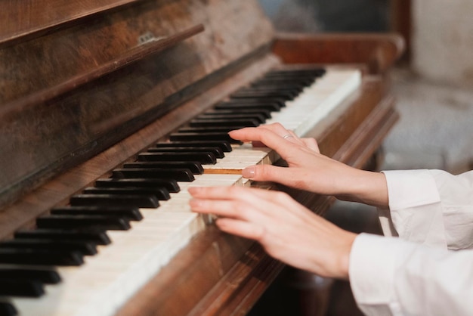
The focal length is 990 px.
<question>What's the camera depth reading for the black piano key located at (66, 235)? Report lengths in millimeters.</question>
<answer>939 mm.</answer>
<question>How far is the shirt cuff located at (411, 188) from the black piano key located at (66, 235)? Report lengths in millimeters.</question>
<answer>407 mm.</answer>
<question>Check whether the distance from the camera to the shirt cuff located at (411, 188) exceeds 2000 mm. Reply YES or NO.</question>
<answer>NO.</answer>
<question>How much larger is the depth of the spot at pixel (270, 46) than that of the spot at pixel (124, 240)? Report lengths in millimeters.</question>
<answer>732 mm.</answer>
<question>Distance between the spot at pixel (13, 184) and the spot at pixel (124, 240) please
Report lengths in millimeters.</question>
<answer>156 mm.</answer>
<question>Find the distance between the spot at pixel (35, 165) and the camera. Report lengths in millimeters.</question>
<answer>1049 mm.</answer>
